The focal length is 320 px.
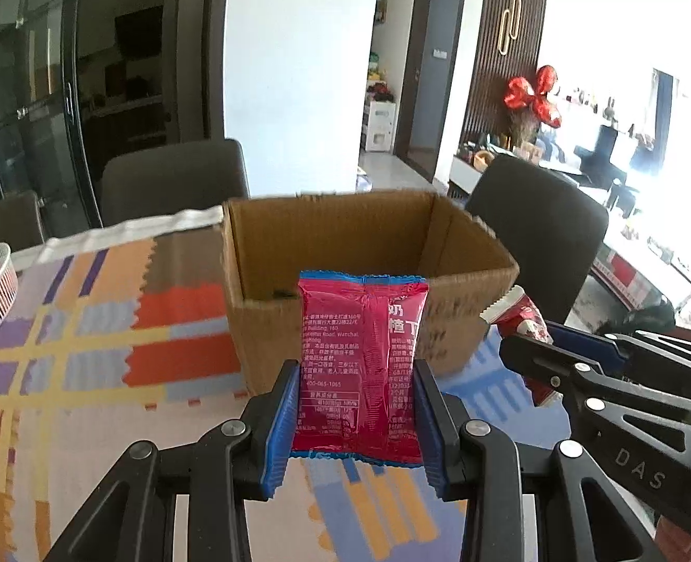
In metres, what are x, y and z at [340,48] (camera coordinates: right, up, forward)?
(-0.026, 0.953, 1.069)

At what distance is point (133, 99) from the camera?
2.330 meters

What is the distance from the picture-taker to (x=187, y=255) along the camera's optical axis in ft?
1.554

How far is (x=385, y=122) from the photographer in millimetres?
3288

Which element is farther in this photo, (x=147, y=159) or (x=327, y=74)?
(x=327, y=74)

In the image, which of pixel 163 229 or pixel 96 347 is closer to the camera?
pixel 96 347

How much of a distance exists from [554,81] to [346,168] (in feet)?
7.127

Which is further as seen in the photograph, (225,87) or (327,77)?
(327,77)

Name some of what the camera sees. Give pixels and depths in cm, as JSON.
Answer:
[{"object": "pink packet", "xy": [361, 366], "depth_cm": 11.5}]

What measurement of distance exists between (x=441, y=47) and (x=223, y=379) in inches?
139.25

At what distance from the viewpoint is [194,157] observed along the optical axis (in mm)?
646

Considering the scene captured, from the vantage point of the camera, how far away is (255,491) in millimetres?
63

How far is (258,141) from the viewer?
123.2cm

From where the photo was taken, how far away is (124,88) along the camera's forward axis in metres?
2.284

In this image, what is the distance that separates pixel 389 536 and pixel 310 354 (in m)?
0.202

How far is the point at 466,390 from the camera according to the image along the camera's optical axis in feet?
1.045

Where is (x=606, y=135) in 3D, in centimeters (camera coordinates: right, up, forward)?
(282.1, 161.1, 236.3)

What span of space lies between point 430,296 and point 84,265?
569mm
